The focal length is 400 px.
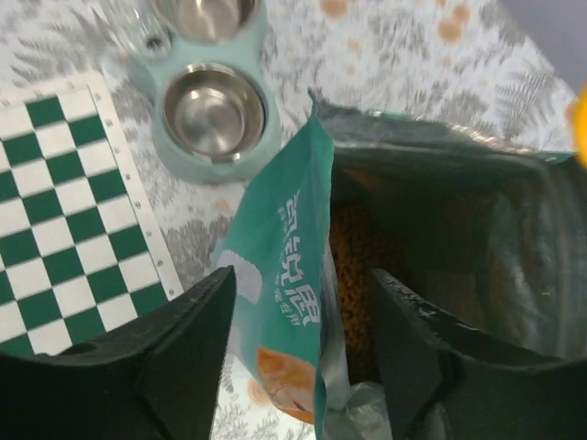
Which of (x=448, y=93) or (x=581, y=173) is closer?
(x=581, y=173)

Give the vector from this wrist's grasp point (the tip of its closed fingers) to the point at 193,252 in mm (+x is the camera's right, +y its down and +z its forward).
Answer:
(-123, 19, 332)

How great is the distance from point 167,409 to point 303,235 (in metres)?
0.097

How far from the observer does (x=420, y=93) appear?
566mm

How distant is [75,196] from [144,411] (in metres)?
0.468

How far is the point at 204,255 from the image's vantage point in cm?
48.2

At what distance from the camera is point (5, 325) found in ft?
1.432

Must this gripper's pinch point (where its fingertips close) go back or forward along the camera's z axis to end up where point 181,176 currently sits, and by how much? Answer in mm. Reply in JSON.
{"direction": "forward", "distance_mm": 341}

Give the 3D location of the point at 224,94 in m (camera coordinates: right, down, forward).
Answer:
(-0.085, -0.155, 0.492)

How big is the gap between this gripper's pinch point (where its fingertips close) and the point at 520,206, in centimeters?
10.1

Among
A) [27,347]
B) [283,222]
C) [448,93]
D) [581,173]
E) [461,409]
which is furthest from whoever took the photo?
[448,93]

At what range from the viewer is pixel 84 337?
17.56 inches

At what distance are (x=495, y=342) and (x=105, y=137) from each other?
1.667 feet

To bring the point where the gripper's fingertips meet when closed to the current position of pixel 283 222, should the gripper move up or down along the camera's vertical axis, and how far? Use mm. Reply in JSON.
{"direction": "up", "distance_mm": 19}

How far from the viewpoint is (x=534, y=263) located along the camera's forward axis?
0.163 meters

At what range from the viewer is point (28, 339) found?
0.437 metres

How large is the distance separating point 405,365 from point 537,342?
0.102 m

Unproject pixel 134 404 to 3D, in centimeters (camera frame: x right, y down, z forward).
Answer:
(-2.6, 3.0, 6.4)

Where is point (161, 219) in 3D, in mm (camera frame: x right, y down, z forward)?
(-159, -1, 482)

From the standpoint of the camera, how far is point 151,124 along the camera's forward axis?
0.501m

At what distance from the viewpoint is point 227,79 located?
0.480 metres

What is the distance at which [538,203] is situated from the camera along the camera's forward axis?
0.155 m

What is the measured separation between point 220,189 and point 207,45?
0.563 ft

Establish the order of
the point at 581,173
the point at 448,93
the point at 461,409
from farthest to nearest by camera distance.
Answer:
the point at 448,93
the point at 581,173
the point at 461,409

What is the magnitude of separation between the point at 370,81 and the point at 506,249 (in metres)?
0.434

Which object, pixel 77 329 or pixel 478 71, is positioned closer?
pixel 77 329
